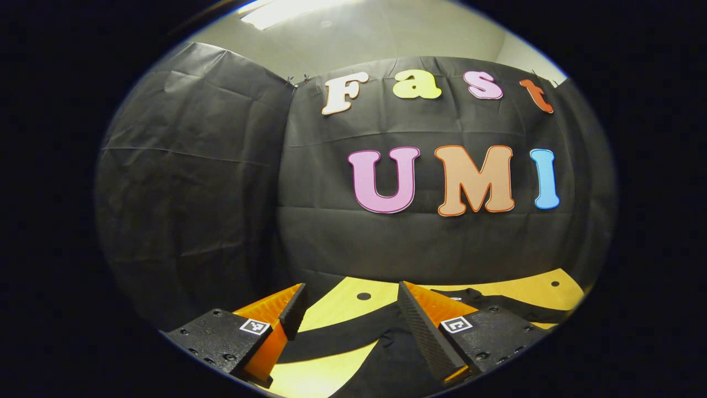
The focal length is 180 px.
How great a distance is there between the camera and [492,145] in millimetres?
501

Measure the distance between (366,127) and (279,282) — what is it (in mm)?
980

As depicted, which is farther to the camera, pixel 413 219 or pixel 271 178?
pixel 271 178

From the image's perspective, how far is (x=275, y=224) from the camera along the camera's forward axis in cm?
85.7

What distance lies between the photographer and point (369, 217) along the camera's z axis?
698 millimetres

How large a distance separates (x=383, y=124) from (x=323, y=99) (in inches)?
18.31

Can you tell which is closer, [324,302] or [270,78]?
[324,302]

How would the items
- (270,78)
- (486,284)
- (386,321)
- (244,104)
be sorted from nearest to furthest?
(386,321) → (486,284) → (244,104) → (270,78)

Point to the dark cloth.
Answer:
[386, 354]

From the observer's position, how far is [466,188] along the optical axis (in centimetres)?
55.2

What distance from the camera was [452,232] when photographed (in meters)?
0.573

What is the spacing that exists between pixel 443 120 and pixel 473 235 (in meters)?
0.536

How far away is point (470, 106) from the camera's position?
52.9 cm

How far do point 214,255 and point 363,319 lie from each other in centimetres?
56.1

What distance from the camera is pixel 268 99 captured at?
2.530 feet

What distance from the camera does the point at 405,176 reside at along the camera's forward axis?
647 millimetres

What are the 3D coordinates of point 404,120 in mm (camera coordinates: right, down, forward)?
(218, -392, 659)

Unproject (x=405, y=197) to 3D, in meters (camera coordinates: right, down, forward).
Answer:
(0.198, -0.015, 0.648)
